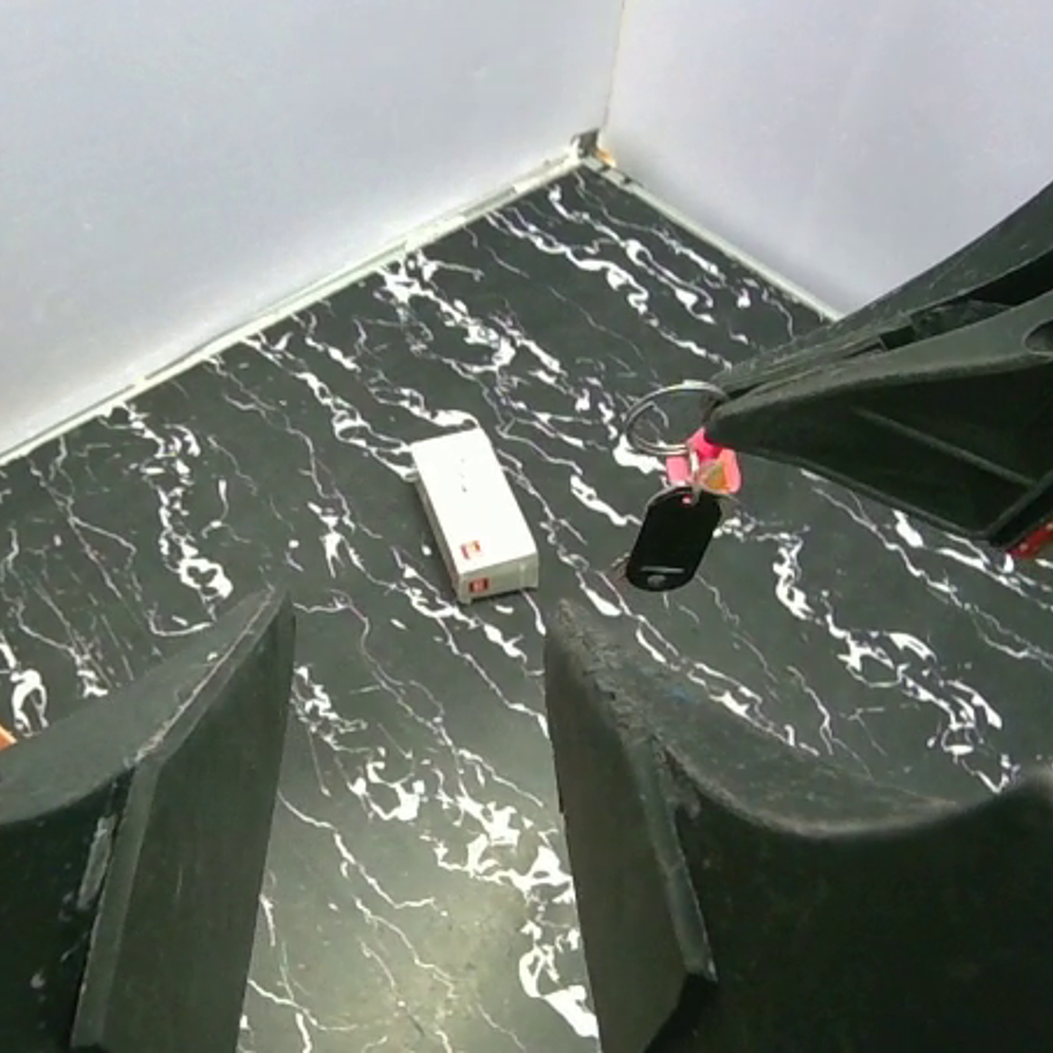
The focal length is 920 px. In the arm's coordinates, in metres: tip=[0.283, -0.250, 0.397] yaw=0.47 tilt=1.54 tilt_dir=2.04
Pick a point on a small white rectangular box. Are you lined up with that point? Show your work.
Small white rectangular box: at (481, 529)
Going straight down, the gripper lands at: (407, 1018)
Offset right in the image ≈ 0.041 m
Offset up in the image ≈ 0.272 m
Image right, in the arm's axes = (cos(yaw), sin(yaw)) = (cos(0.47), sin(0.47)) = (0.892, 0.453)
Image up, in the arm's axes = (-sin(yaw), cos(yaw)) = (-0.453, 0.892)
Move = offset right · image right + offset up · image up = 0.041 · (0.892, 0.453) + 0.272 · (-0.453, 0.892) = (-0.087, 0.261) m
New position = tip + move = (0.283, -0.250) + (-0.087, 0.261) = (0.196, 0.011) m
Distance to move = √((-0.087)² + 0.261²) = 0.275 m
Lined up (within 0.02 m)? 0.275 ≥ 0.02, so no
